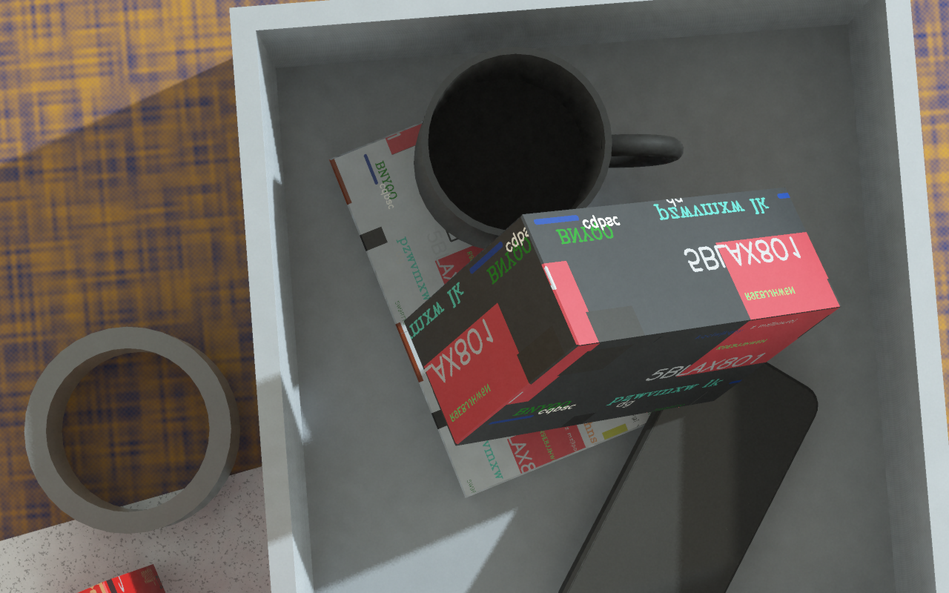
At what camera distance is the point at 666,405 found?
3.977 feet

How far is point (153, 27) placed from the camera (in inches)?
51.34

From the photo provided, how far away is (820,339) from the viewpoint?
129.0 cm

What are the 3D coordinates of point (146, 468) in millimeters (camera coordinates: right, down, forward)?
(-158, 83, 1292)

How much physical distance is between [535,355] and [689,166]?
234 millimetres

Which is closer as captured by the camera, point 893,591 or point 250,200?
point 250,200

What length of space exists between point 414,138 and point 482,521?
18.7 cm

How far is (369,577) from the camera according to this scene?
1284 mm

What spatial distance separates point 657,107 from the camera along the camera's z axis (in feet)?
4.254

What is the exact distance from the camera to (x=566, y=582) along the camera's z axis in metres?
1.231

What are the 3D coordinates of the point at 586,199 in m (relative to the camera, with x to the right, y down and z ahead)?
(0.049, -0.042, 1.167)

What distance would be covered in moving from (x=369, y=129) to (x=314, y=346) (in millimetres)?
108

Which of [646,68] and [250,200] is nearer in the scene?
[250,200]

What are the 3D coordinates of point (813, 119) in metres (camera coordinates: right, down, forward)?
(0.164, -0.086, 1.296)

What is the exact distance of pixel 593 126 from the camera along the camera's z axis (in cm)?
120.2

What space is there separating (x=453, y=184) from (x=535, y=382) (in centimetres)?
17.8

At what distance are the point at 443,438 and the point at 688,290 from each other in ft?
0.581

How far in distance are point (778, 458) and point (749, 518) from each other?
3.2cm

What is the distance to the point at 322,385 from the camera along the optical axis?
50.76 inches

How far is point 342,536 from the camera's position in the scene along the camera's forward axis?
1285mm

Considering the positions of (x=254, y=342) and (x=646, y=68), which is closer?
(x=254, y=342)
